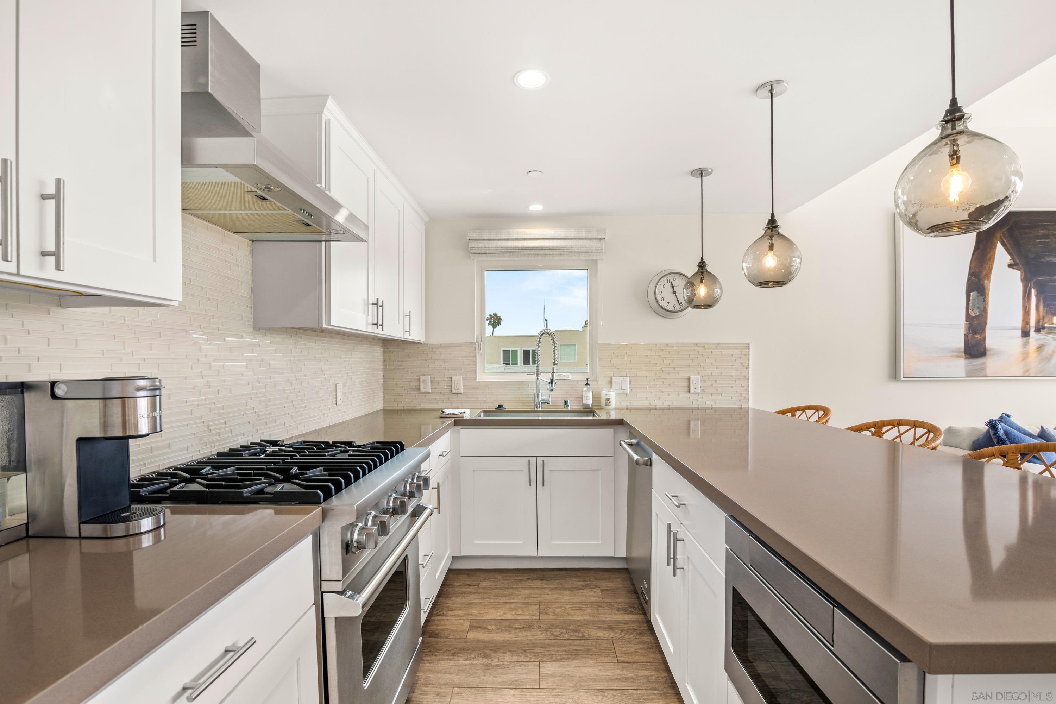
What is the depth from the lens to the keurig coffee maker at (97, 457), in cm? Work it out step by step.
Edges: (94, 379), (93, 537)
True size parallel to the image plane: about 29.2 cm
Apparent size = sqrt((94 - 93)^2 + (537 - 379)^2) = 158 px
Focal length: about 530 px
Depth = focal length * true size / apparent size = 530 * 29.2 / 158 = 97.9 cm
